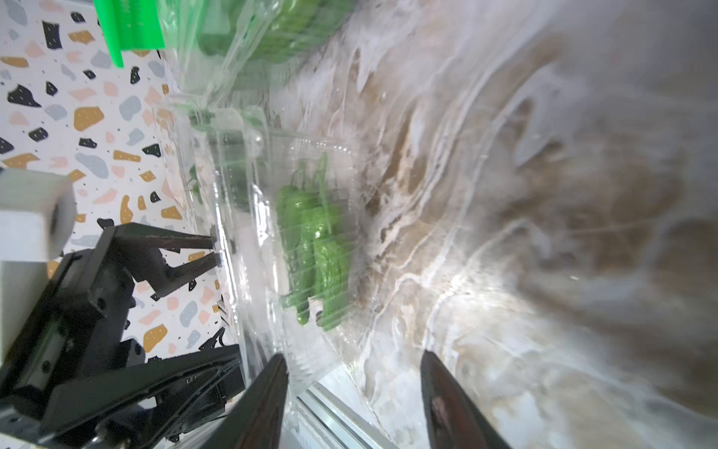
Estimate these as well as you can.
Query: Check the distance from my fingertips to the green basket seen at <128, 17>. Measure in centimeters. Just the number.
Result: 37.4
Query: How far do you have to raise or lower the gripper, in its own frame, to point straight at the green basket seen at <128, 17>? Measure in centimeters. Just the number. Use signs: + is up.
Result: 14.8
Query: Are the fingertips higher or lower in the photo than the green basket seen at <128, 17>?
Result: lower
